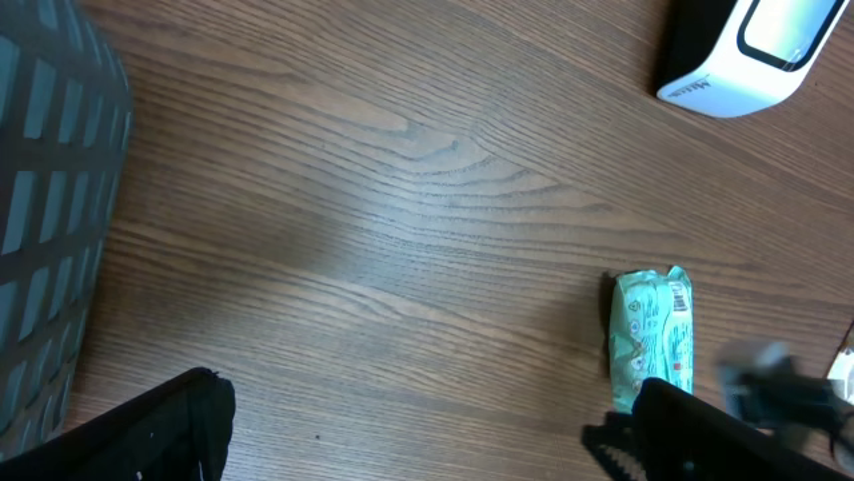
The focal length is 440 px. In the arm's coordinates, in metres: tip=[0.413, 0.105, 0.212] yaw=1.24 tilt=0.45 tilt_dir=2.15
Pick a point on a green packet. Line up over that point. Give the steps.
Green packet: at (650, 342)
Where the gripper would land: (337, 257)
Offset right in the image ≈ 0.246 m
Offset up in the image ≈ -0.072 m
Image right, in the arm's axes = (cos(yaw), sin(yaw)) = (cos(1.24), sin(1.24)) = (0.325, 0.946)
Image up, in the arm's axes = (-sin(yaw), cos(yaw)) = (-0.946, 0.325)
Move = offset right × image right + offset up × image up = 0.246 × (0.325, 0.946) + (-0.072) × (-0.946, 0.325) = (0.148, 0.209) m
Target = tip + move = (0.413, 0.105) + (0.148, 0.209) = (0.561, 0.314) m
Length of the move = √(0.148² + 0.209²) = 0.256 m
Lined up before the move (within 0.02 m)? 0.256 ≥ 0.02, so no
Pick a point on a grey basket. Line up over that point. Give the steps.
Grey basket: at (67, 106)
Where the gripper would land: (337, 257)
Offset right in the image ≈ -0.106 m
Offset up in the image ≈ 0.075 m
Image right, in the arm's axes = (cos(yaw), sin(yaw)) = (cos(1.24), sin(1.24)) = (0.325, 0.946)
Image up, in the arm's axes = (-sin(yaw), cos(yaw)) = (-0.946, 0.325)
Move = offset right × image right + offset up × image up = -0.106 × (0.325, 0.946) + 0.075 × (-0.946, 0.325) = (-0.105, -0.076) m
Target = tip + move = (0.413, 0.105) + (-0.105, -0.076) = (0.308, 0.029) m
Length of the move = √((-0.105)² + (-0.076)²) = 0.130 m
Lined up before the move (within 0.02 m)? 0.130 ≥ 0.02, so no
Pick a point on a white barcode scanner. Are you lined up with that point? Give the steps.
White barcode scanner: at (745, 42)
Where the gripper would land: (337, 257)
Offset right in the image ≈ 0.274 m
Offset up in the image ≈ 0.153 m
Image right, in the arm's axes = (cos(yaw), sin(yaw)) = (cos(1.24), sin(1.24)) = (0.325, 0.946)
Image up, in the arm's axes = (-sin(yaw), cos(yaw)) = (-0.946, 0.325)
Move = offset right × image right + offset up × image up = 0.274 × (0.325, 0.946) + 0.153 × (-0.946, 0.325) = (-0.056, 0.309) m
Target = tip + move = (0.413, 0.105) + (-0.056, 0.309) = (0.357, 0.414) m
Length of the move = √((-0.056)² + 0.309²) = 0.314 m
Lined up (within 0.02 m)? 0.314 ≥ 0.02, so no
